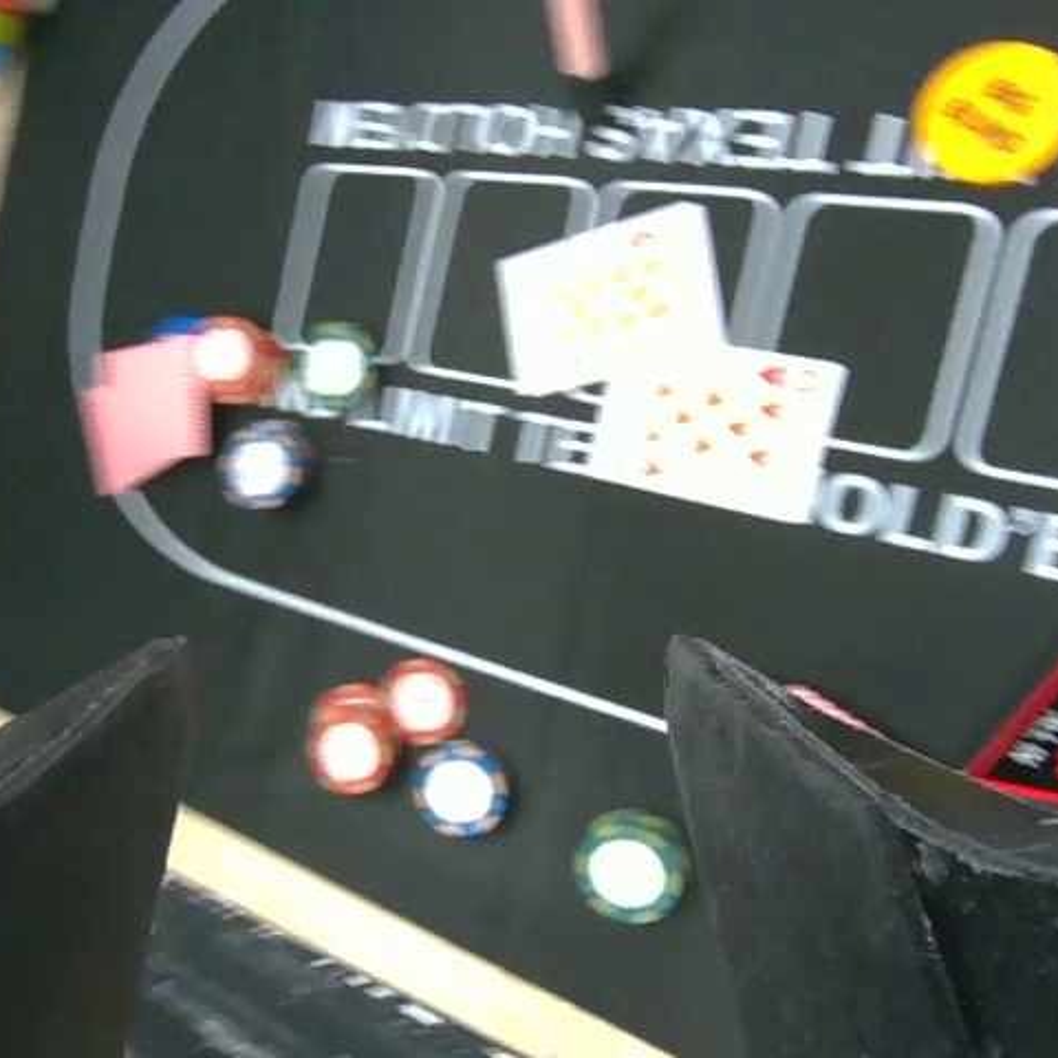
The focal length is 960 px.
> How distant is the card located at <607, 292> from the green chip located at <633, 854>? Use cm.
That's roughly 23 cm.
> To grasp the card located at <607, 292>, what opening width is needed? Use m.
It measures about 0.06 m.
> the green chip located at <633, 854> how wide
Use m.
About 0.04 m.
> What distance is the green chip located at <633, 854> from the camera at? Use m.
Depth: 0.38 m.
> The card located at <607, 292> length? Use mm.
It's about 93 mm long.
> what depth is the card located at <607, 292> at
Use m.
Looks like 0.41 m.
